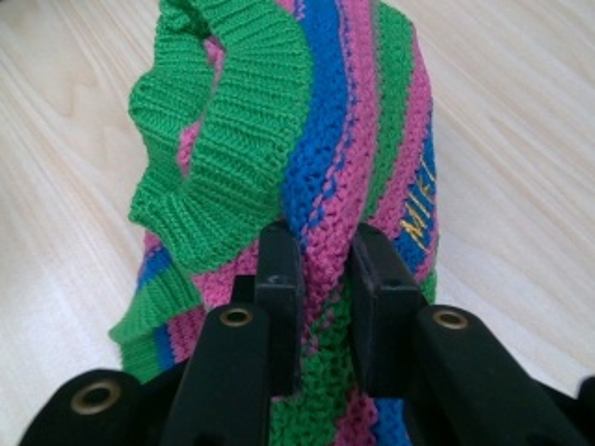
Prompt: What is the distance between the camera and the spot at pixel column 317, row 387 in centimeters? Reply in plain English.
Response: It's about 9.1 centimeters away.

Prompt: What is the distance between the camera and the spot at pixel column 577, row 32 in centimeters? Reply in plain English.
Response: It's about 24.8 centimeters away.

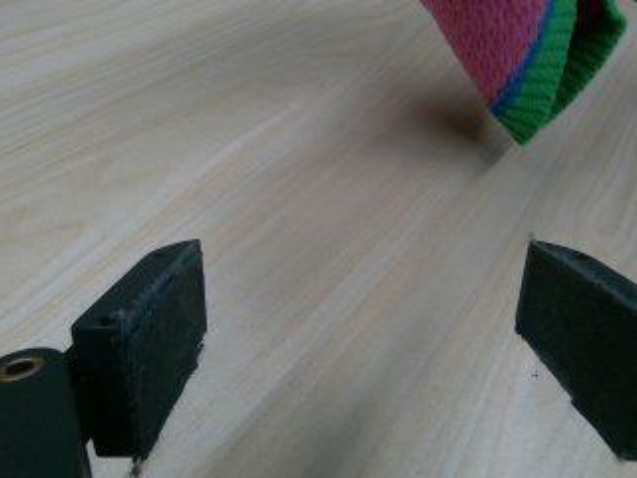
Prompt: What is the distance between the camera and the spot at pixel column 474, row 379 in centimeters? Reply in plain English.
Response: It's about 14.6 centimeters away.

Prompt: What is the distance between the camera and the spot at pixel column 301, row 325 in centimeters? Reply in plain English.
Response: It's about 15.1 centimeters away.

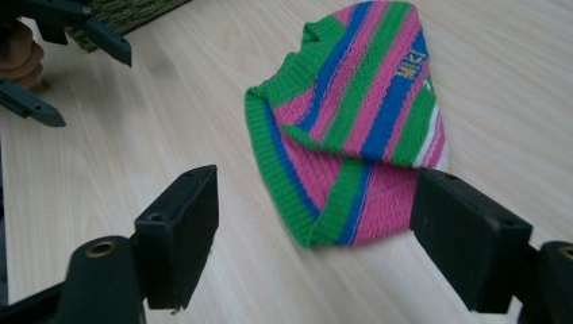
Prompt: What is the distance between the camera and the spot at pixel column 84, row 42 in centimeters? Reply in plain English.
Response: It's about 32.5 centimeters away.

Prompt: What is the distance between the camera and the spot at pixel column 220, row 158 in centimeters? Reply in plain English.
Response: It's about 23.3 centimeters away.

